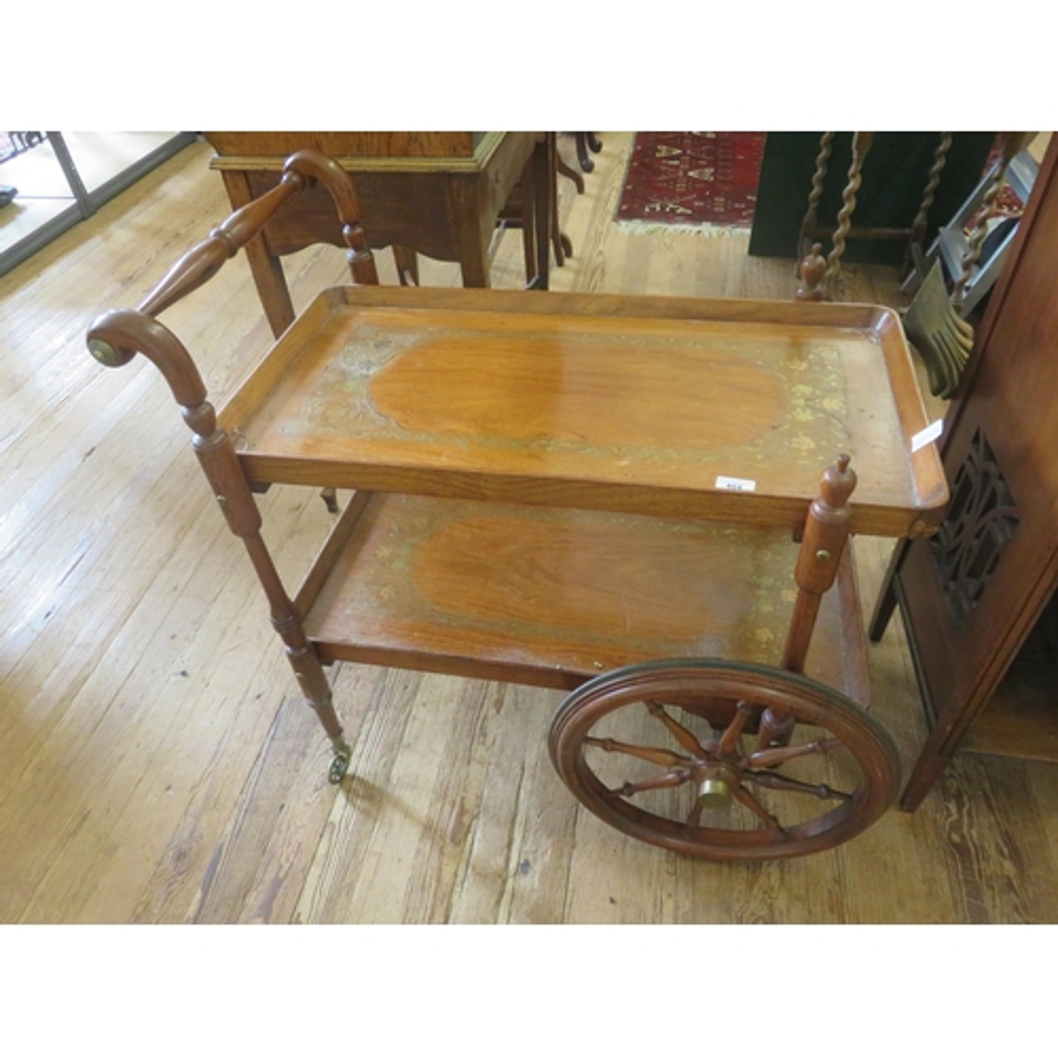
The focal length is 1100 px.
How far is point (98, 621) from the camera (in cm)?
167.6
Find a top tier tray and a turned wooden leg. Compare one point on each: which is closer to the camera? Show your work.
Top tier tray: at (595, 403), depth ≈ 115.2 cm
Turned wooden leg: at (813, 580), depth ≈ 101.1 cm
Compare the depths: 101.1 < 115.2
Closer: turned wooden leg
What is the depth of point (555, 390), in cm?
117.3
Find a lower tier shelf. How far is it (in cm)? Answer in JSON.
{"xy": [563, 595], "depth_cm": 128.6}
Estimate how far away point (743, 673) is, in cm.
107.7
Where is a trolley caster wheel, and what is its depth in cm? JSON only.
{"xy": [726, 767], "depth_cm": 118.6}
